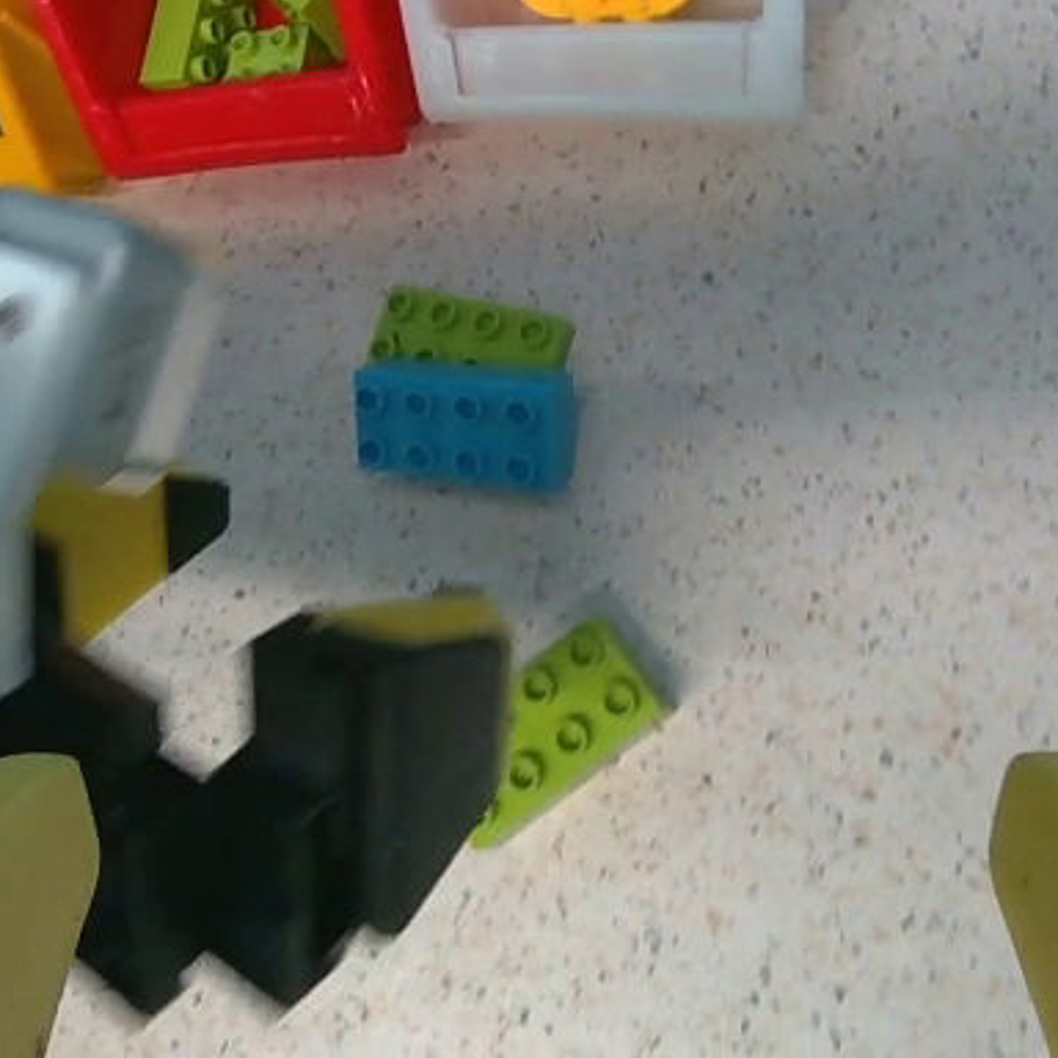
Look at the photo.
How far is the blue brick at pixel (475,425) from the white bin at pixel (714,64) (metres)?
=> 0.122 m
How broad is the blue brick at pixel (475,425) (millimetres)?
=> 33 mm
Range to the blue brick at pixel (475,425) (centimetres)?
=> 31.0 cm
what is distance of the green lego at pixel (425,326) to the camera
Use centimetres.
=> 34.6 cm
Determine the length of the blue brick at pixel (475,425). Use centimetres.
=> 6.6 cm
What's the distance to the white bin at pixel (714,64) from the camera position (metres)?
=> 0.303 m
